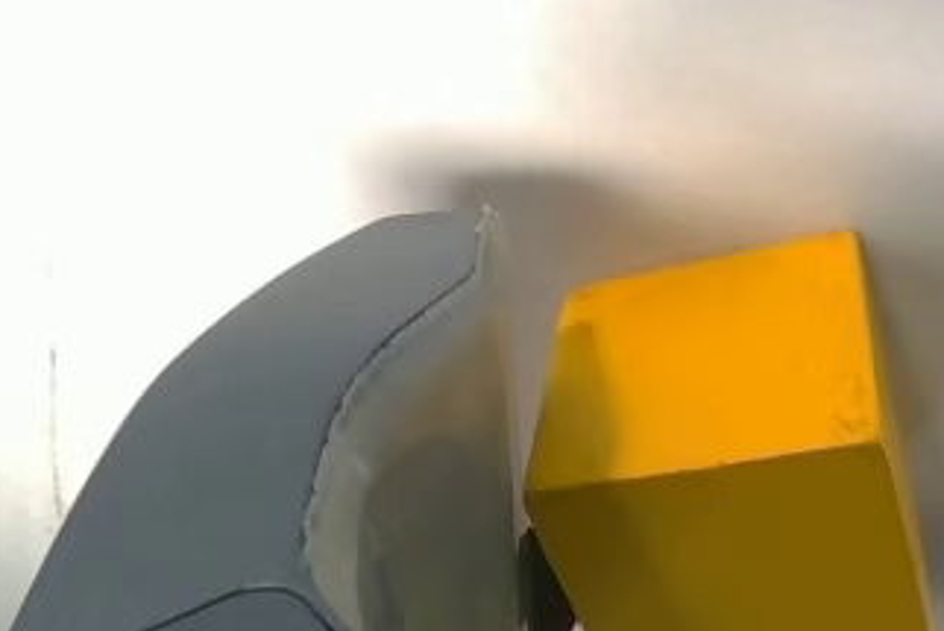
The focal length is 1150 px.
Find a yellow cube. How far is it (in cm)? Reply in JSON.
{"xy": [716, 488], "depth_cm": 11.8}
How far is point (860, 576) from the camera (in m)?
0.122
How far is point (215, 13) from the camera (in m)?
0.144
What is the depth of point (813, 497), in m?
0.117
